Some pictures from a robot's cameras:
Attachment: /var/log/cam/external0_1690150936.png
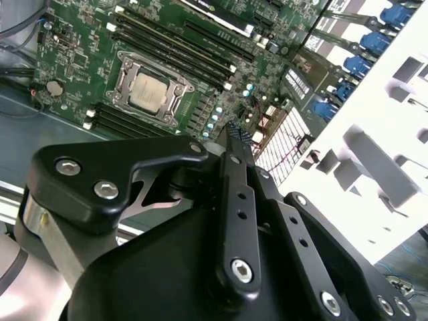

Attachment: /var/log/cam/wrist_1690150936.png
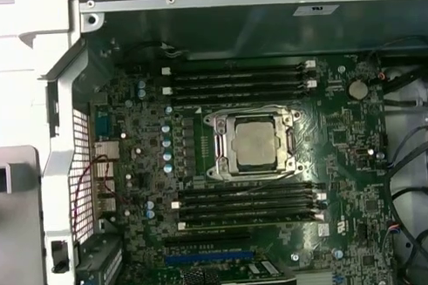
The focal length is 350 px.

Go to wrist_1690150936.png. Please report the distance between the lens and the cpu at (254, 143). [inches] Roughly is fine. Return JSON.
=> {"estimate_in": 14}
